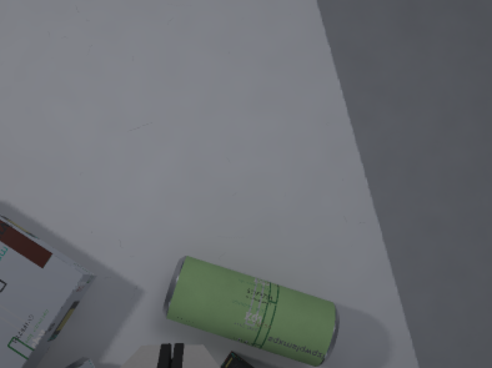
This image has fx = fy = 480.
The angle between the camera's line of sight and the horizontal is 76°.
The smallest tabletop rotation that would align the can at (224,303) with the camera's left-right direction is 17°.
